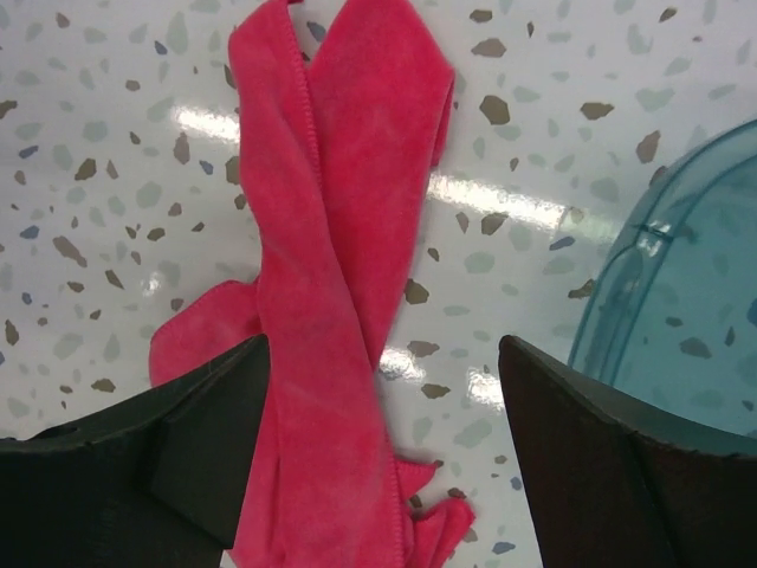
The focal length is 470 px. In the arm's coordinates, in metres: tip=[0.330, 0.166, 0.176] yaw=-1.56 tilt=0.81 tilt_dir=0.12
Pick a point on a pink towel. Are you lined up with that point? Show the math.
Pink towel: pixel (343, 135)
Going straight down, the gripper lands at: (413, 300)
Offset right in the picture ≈ -0.044 m
Offset up in the picture ≈ 0.106 m
Picture right, in the arm's axes = (cos(yaw), sin(yaw)) = (cos(-1.56), sin(-1.56)) = (0.011, -1.000)
Picture up, in the arm's axes = (-sin(yaw), cos(yaw)) = (1.000, 0.011)
Move = offset right × picture right + offset up × picture up = -0.044 × (0.011, -1.000) + 0.106 × (1.000, 0.011) = (0.106, 0.045) m
New position = tip + move = (0.330, 0.166) + (0.106, 0.045) = (0.436, 0.211) m
Length of the move = √(0.106² + 0.045²) = 0.115 m
Lined up (within 0.02 m)? 0.115 ≥ 0.02, so no
